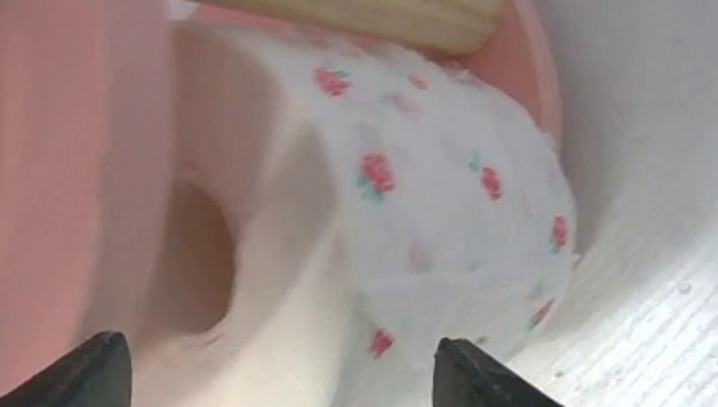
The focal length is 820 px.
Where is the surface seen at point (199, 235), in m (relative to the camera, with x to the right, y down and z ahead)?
(-0.039, 0.008, 0.194)

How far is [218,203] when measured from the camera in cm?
18.8

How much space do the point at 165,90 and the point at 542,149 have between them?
0.14 m

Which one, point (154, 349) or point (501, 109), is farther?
point (501, 109)

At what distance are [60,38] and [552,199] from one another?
15.5 cm

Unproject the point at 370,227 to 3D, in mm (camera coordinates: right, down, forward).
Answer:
(2, 5, 173)

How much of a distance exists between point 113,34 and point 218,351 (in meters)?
0.08

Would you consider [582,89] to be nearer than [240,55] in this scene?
No

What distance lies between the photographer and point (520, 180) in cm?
23.2

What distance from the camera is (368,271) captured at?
17.0cm

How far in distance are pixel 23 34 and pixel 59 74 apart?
0.52 inches

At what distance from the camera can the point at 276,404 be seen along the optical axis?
17.9 centimetres

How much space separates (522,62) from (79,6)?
0.541 feet

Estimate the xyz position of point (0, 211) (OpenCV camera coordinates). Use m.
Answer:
(-0.070, 0.001, 0.153)

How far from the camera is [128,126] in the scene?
0.449ft

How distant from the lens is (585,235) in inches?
11.24

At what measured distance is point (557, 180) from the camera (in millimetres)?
251

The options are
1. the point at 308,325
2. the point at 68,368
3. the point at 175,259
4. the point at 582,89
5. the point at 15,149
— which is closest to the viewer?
the point at 68,368

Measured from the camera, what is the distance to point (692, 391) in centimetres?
26.6

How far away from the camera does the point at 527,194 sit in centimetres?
23.4

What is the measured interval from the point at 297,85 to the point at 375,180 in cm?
2.7

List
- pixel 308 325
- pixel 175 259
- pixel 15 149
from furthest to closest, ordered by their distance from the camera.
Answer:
pixel 175 259 > pixel 308 325 > pixel 15 149
